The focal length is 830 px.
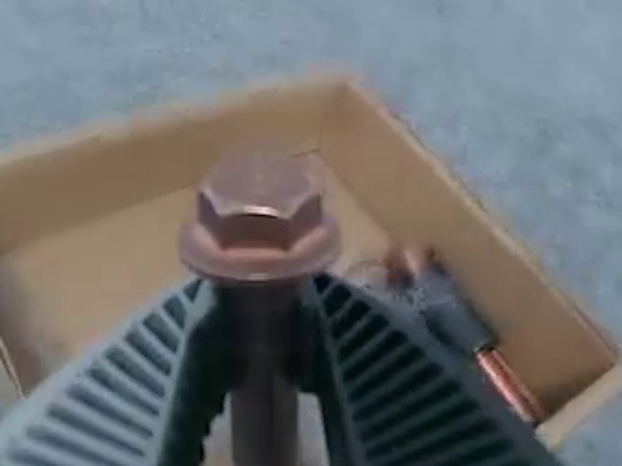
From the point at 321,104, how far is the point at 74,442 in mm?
237

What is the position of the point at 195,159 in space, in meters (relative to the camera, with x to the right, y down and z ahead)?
(-0.041, -0.026, 0.294)

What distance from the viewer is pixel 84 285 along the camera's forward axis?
271mm

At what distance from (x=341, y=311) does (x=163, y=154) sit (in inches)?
7.27

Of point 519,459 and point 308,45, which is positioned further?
point 308,45

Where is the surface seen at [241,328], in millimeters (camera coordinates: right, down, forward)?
(-9, 13, 113)

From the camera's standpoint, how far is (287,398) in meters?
0.124

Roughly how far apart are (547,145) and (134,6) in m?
0.198

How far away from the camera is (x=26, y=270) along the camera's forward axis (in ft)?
0.892

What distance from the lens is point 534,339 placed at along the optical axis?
0.897 feet

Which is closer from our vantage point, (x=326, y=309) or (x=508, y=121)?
(x=326, y=309)

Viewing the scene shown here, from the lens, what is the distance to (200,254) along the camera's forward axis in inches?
4.21

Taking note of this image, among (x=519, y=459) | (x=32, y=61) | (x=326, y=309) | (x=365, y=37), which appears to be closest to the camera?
(x=519, y=459)

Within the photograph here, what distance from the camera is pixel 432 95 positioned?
1.231ft

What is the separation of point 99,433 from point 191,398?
0.037 ft

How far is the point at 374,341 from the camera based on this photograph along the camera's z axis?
10.3 centimetres

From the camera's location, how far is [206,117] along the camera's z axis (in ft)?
0.921

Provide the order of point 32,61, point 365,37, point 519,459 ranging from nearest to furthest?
point 519,459
point 32,61
point 365,37

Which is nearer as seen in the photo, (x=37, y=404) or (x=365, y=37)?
(x=37, y=404)

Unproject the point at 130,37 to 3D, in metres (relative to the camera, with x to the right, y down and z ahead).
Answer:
(-0.079, -0.086, 0.363)

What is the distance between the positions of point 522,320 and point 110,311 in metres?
0.134

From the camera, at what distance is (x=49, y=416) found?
0.311 feet
